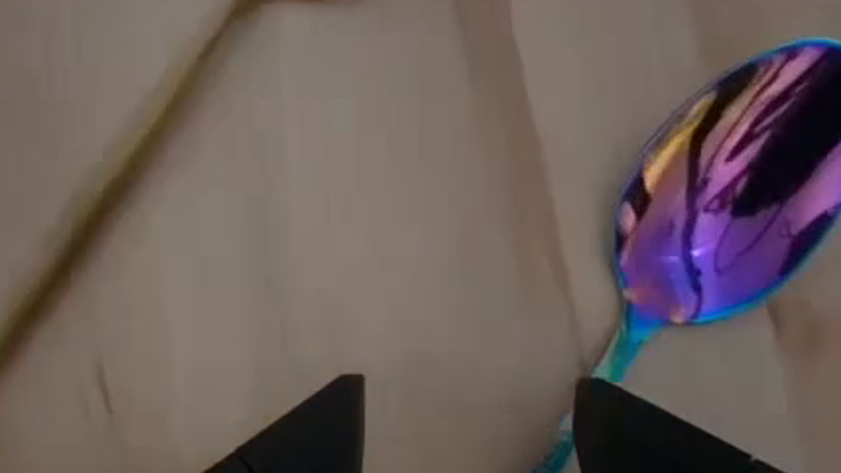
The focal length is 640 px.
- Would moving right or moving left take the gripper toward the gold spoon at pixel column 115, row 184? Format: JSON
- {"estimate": "left"}
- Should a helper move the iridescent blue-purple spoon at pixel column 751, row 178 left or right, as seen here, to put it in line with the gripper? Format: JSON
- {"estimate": "left"}
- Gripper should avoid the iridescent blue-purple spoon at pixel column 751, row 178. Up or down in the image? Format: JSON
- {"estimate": "down"}
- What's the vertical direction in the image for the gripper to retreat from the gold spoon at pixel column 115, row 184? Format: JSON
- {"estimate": "down"}
